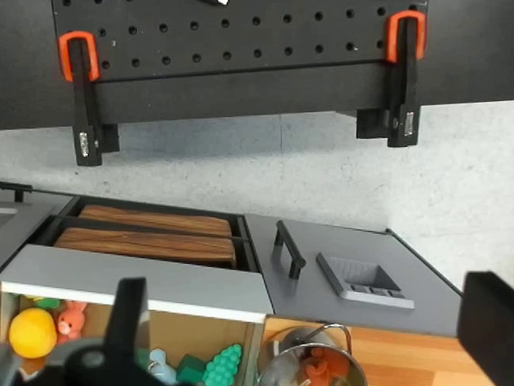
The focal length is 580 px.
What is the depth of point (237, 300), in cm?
74.2
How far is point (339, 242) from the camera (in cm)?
108.1
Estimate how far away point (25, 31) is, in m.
0.481
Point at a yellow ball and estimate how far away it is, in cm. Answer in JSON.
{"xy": [31, 326], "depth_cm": 72.4}
